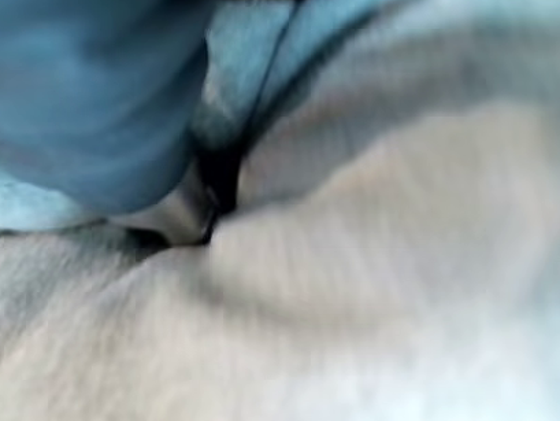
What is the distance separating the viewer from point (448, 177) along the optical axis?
7.3 centimetres

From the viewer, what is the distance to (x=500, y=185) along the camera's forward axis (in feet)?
0.23

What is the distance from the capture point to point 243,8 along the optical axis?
0.08 meters

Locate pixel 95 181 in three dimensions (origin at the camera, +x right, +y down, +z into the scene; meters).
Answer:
(-0.029, -0.004, 0.064)

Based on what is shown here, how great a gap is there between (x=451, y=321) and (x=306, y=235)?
2.4 centimetres

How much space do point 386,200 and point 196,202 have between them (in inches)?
1.36

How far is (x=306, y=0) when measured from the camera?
82mm

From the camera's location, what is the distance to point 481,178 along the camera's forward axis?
2.85 inches

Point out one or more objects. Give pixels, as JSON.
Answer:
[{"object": "soft cloth", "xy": [332, 335]}]

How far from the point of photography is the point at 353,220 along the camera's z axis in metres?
0.07

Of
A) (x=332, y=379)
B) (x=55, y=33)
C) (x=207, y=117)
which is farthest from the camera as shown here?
(x=207, y=117)

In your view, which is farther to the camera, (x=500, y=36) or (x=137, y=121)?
(x=500, y=36)

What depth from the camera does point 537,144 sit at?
73 millimetres

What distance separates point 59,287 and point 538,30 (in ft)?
0.32

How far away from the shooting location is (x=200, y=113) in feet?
0.27

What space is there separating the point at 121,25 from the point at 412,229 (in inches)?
2.01

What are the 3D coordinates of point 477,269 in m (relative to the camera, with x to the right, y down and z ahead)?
(0.027, 0.008, 0.067)

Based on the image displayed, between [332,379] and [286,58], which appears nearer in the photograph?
[332,379]
